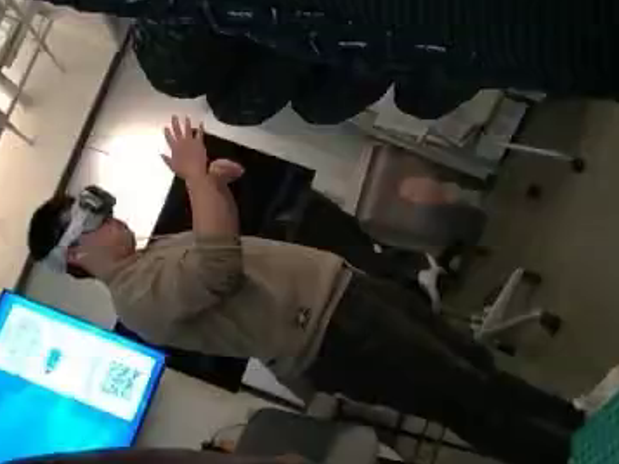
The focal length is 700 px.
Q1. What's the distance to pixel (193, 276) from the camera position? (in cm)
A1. Estimated at 130.9 centimeters.

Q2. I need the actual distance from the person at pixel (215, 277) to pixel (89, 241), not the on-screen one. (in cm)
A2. Looks like 33.3 centimeters.

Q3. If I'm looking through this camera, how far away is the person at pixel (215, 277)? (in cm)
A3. Roughly 130.6 centimeters.

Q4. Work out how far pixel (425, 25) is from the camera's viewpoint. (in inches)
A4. I'd estimate 3.2 inches.

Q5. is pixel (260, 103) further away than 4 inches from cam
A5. Yep

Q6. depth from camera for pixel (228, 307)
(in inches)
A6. Depth: 54.3 inches.

